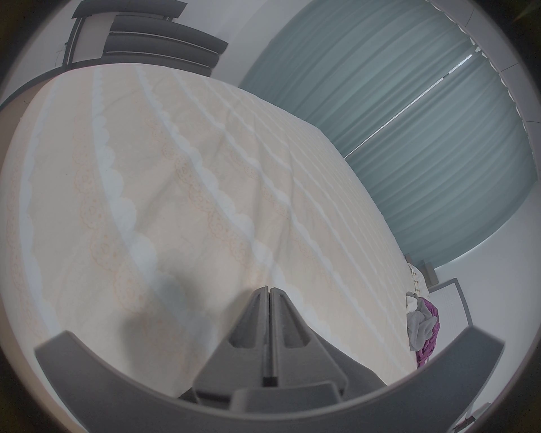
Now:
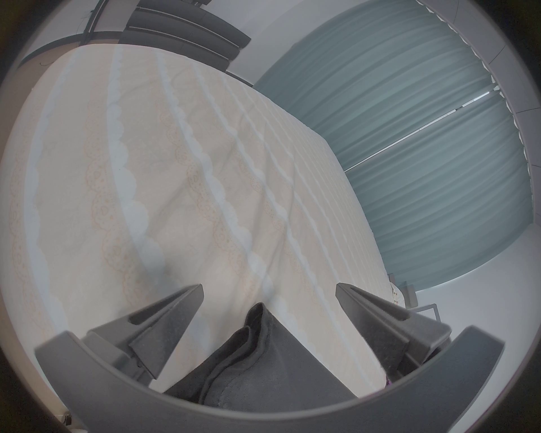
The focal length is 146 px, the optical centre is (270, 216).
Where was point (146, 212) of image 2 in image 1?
[135, 208]
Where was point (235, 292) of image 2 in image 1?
[241, 284]
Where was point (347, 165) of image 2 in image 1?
[345, 151]
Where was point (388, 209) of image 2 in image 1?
[393, 189]
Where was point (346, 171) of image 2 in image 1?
[345, 157]
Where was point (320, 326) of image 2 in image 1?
[342, 314]
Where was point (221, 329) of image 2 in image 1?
[228, 329]
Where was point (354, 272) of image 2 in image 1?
[370, 254]
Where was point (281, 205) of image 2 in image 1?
[281, 190]
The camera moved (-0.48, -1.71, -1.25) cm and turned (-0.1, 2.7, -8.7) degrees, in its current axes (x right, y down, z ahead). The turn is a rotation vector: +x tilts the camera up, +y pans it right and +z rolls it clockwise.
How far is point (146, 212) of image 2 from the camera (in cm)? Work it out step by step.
In image 1: (135, 208)
Lens distortion: too large to triangulate
Depth by eye ≈ 8.5 cm
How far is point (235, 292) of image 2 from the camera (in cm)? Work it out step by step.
In image 1: (241, 284)
Lens distortion: too large to triangulate
Depth by eye ≈ 11.3 cm
